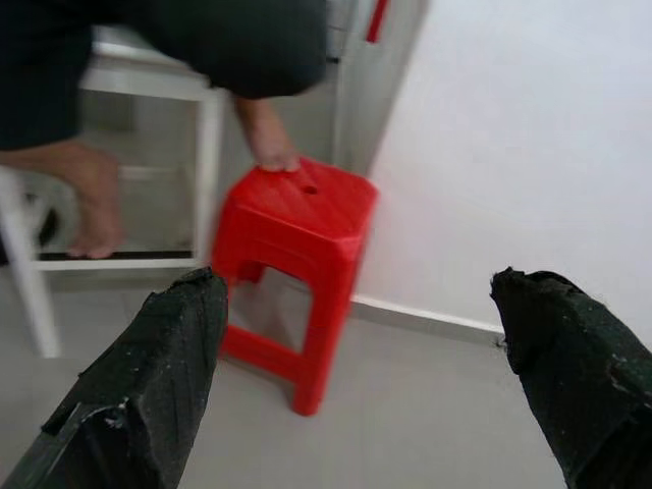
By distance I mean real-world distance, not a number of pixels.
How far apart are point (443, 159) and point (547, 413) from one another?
32.41 inches

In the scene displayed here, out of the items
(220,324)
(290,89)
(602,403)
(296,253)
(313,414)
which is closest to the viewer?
(602,403)

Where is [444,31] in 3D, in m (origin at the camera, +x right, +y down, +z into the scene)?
(0.204, -0.361, 0.710)

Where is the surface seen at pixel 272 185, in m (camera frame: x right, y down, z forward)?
(-0.097, -0.101, 0.754)

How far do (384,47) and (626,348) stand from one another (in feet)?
3.254

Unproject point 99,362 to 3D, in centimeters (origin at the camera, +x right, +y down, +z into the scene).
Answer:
(-3.7, 2.0, 6.8)

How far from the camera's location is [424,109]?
2.618 feet

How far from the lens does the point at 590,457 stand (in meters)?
0.068

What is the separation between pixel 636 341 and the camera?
2.76 inches

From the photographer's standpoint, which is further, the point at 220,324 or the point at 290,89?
the point at 290,89

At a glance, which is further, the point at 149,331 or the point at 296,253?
the point at 296,253

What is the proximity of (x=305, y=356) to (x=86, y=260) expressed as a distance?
0.450 m

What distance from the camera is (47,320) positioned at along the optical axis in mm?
820

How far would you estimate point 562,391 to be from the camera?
0.076 metres

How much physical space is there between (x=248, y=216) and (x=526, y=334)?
62.7cm

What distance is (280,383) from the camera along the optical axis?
37.13 inches

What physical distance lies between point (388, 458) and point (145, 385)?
3.028 feet

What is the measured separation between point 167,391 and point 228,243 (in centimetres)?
67.7

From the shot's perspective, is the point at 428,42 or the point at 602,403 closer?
the point at 602,403

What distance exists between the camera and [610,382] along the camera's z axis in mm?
65

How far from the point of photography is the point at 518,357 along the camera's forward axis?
95 millimetres

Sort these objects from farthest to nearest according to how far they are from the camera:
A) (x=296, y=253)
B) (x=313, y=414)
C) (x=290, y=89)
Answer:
(x=313, y=414)
(x=296, y=253)
(x=290, y=89)

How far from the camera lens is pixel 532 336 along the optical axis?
88mm
